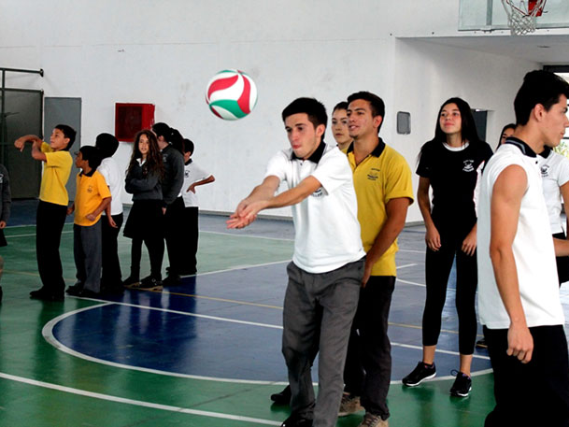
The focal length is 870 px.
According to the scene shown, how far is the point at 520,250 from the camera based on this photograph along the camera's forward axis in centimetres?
380

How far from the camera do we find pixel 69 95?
23963mm

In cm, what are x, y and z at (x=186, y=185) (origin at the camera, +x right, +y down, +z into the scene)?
(-137, -39, 1217)

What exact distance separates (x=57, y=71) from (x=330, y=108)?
8679mm

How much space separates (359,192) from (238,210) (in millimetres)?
1674

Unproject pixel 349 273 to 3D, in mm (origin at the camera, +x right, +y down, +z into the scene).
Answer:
(383, 350, 5100)

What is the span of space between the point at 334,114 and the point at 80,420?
288cm

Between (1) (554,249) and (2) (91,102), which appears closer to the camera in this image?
(1) (554,249)

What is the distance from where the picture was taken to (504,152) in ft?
12.6

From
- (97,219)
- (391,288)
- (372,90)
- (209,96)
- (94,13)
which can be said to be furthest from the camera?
(94,13)

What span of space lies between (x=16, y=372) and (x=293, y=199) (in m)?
3.38

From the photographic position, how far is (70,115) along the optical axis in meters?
24.1

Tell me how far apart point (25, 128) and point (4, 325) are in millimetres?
16658

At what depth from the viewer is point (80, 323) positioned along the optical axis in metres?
8.76

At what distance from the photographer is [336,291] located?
5.07 meters

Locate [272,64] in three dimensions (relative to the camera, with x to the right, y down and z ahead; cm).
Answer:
(-29, -352, 2065)

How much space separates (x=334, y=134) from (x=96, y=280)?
463 cm

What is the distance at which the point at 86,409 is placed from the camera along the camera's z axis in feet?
19.5

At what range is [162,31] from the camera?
72.6ft

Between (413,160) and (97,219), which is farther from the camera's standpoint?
(413,160)

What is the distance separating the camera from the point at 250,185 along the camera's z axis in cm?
2120

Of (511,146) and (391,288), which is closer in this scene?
(511,146)

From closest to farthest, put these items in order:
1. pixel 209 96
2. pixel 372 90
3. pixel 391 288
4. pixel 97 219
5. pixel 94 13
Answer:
pixel 391 288, pixel 209 96, pixel 97 219, pixel 372 90, pixel 94 13
